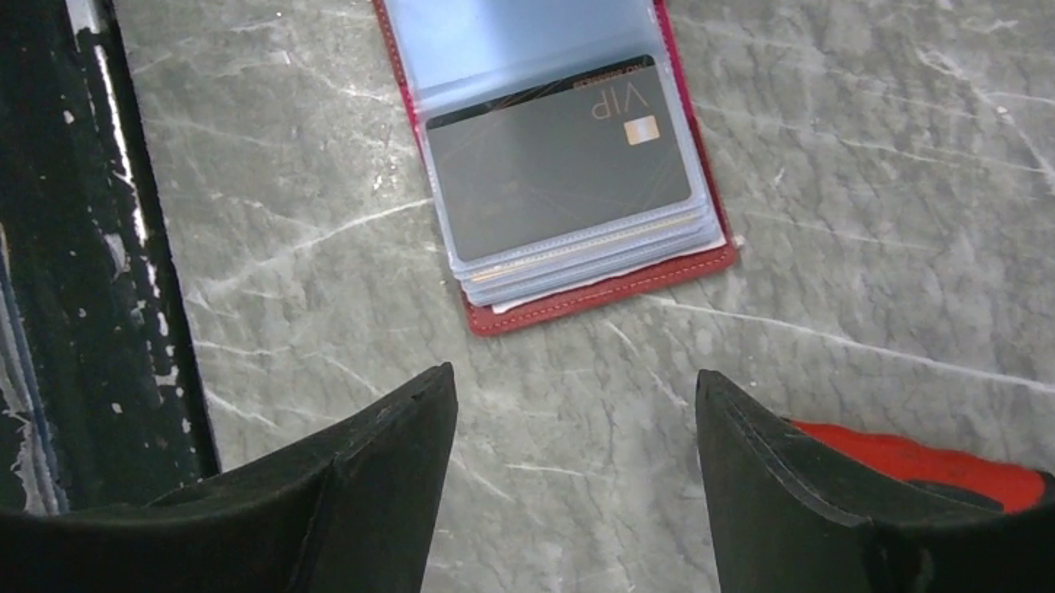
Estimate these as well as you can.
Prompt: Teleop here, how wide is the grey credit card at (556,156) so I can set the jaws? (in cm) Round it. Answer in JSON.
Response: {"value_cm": 5}

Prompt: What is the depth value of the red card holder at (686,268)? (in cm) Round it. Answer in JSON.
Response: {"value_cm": 24}

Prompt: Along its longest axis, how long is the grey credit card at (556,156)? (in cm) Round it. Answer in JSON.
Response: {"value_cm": 9}

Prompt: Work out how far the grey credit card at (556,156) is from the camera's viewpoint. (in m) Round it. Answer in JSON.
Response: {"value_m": 0.22}

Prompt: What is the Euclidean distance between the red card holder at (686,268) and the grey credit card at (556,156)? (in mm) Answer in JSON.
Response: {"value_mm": 63}

